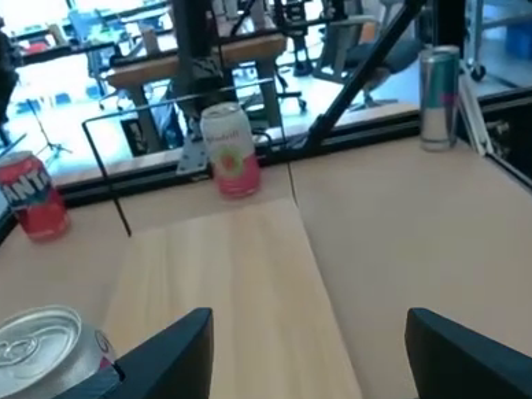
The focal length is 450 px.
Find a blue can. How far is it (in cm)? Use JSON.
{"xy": [439, 59], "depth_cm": 60.2}
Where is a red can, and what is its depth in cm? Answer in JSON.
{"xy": [22, 178], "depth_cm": 61.2}
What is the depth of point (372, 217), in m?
0.548
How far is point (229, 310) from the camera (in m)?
0.376
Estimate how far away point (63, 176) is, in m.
0.842
